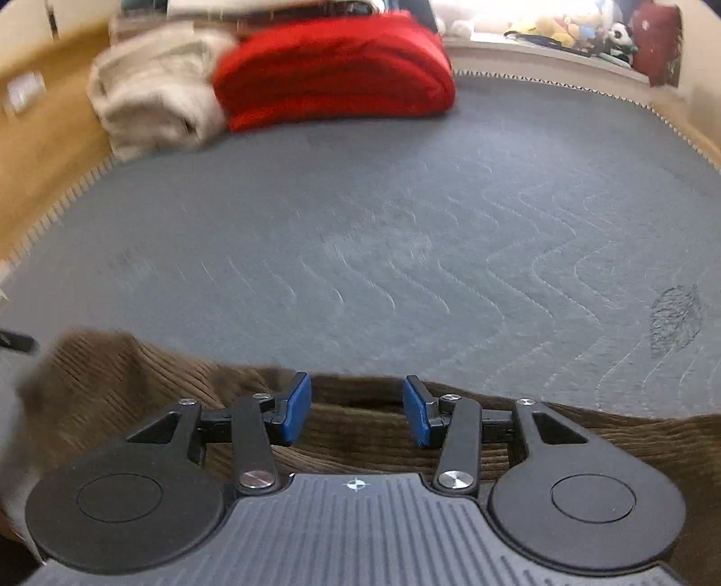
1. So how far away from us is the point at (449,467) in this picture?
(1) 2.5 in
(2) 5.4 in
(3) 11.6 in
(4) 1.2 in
(1)
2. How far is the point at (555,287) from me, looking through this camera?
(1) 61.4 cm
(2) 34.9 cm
(2)
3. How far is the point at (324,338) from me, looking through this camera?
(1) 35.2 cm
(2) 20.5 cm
(1)
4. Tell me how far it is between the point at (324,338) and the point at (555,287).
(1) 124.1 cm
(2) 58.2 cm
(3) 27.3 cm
(3)
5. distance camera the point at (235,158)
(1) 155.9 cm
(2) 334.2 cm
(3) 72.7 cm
(3)
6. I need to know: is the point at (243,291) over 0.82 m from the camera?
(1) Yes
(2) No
(2)
